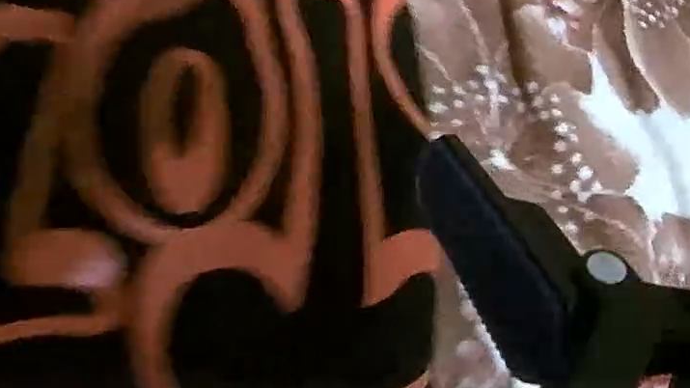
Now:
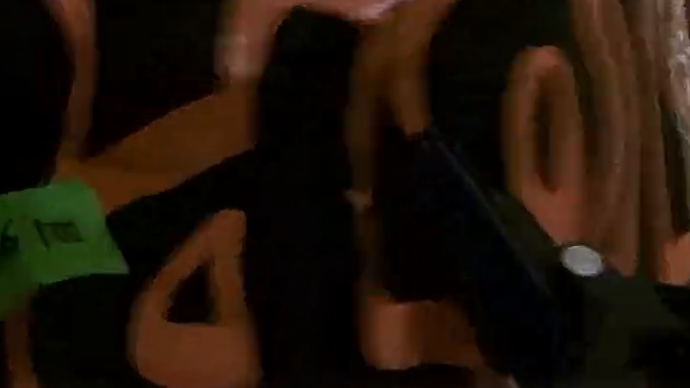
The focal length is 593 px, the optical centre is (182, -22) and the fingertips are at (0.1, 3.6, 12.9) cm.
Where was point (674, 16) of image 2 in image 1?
[485, 59]
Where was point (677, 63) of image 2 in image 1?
[485, 100]
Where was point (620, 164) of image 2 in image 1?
[275, 150]
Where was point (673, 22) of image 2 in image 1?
[482, 64]
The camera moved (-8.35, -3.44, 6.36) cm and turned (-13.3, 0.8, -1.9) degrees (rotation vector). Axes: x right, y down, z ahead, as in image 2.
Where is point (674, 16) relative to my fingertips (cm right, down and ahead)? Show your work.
Match in image 1: (485, 59)
Lens distortion: too large to triangulate
Estimated depth ≈ 20.8 cm
Right of the camera ≈ 23.3 cm
Down from the camera ≈ 1.8 cm
Offset = (right, down, depth) − fingertips = (23.3, 1.8, 20.8) − (0.1, 3.6, 12.9) = (23.2, -1.8, 7.9) cm
Would the fingertips close on that exact spot? no
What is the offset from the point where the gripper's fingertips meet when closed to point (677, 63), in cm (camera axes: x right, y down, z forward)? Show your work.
Match in image 1: (485, 100)
Lens distortion: too large to triangulate
Estimated depth ≈ 19.9 cm
Right of the camera ≈ 22.8 cm
Down from the camera ≈ 3.9 cm
Offset = (right, down, depth) − fingertips = (22.8, 3.9, 19.9) − (0.1, 3.6, 12.9) = (22.7, 0.3, 7.0) cm
Would the fingertips close on that exact spot? no
